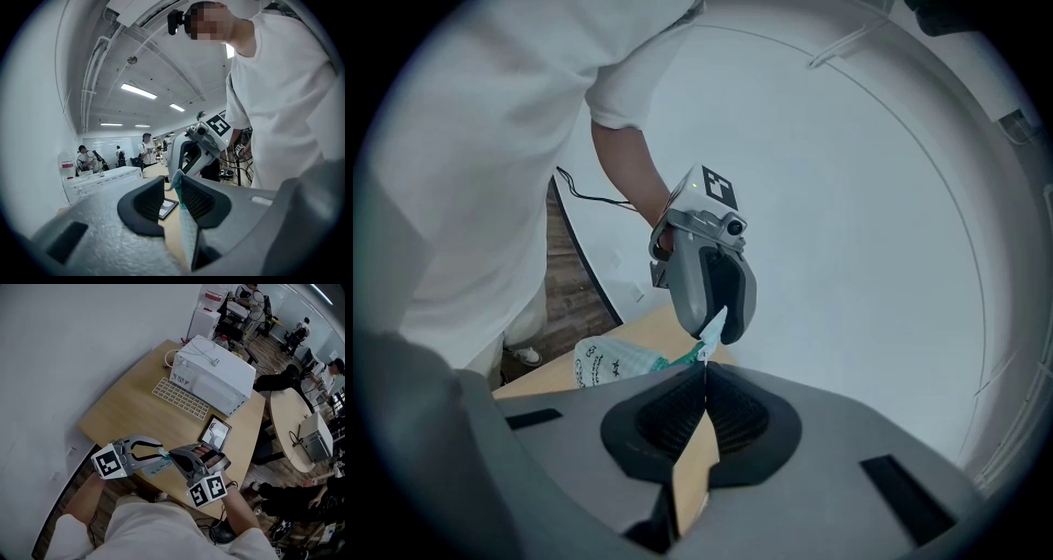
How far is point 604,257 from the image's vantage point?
44.01 inches

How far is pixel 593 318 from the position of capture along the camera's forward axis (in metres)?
1.057

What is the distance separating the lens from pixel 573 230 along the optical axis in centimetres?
125.0

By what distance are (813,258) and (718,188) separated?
0.633m

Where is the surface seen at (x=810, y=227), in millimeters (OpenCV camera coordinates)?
(443, -230, 611)

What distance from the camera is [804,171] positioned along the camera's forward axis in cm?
57.0

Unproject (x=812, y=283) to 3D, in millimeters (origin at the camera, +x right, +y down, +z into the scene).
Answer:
(468, 6, 648)

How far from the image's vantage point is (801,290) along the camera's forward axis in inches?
26.44

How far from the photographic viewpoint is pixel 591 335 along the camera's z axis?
97.6 cm

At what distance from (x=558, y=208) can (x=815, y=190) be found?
214.9 centimetres

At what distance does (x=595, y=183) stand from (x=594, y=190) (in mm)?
60

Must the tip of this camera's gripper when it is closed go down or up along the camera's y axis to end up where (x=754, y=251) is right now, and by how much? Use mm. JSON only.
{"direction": "up", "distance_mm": 190}

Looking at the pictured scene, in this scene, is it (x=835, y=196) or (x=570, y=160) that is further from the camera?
(x=570, y=160)

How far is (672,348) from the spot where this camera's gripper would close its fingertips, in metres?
0.431

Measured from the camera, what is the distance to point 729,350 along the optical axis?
863 millimetres

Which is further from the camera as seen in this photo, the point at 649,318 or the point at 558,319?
the point at 558,319

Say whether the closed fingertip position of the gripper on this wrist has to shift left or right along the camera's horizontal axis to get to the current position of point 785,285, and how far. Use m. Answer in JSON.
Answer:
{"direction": "right", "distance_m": 0.364}

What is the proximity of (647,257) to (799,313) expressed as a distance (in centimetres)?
87.2

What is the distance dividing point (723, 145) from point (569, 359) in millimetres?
992

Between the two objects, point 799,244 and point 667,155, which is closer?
point 799,244

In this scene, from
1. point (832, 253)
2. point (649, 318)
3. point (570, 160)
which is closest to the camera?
point (649, 318)

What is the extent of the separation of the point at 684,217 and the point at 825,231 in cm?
68.8

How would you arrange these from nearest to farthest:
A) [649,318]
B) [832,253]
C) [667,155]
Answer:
[649,318] < [832,253] < [667,155]

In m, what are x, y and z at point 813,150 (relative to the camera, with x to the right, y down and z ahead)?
(0.471, -0.571, 0.529)

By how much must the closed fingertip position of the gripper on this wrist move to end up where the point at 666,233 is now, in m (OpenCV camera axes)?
(-0.037, -0.107, 0.072)

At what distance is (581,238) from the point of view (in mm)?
1209

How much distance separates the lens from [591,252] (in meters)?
1.181
